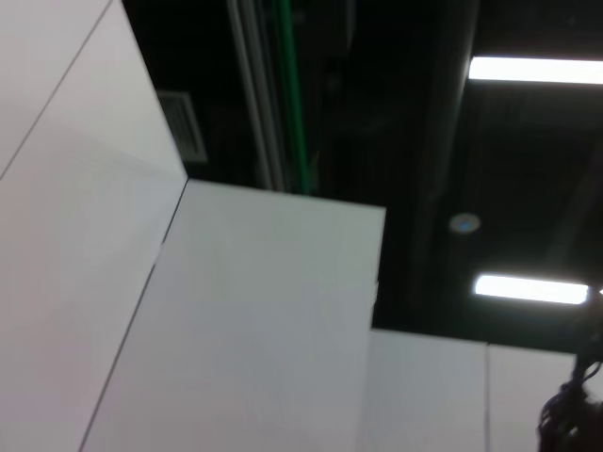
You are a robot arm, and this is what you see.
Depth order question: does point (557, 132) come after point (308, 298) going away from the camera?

Yep.

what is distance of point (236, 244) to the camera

38 inches.

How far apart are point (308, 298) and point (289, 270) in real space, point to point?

2 inches.

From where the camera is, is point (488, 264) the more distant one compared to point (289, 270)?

Yep.

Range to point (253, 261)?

37 inches.

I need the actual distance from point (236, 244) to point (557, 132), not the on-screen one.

90 inches.

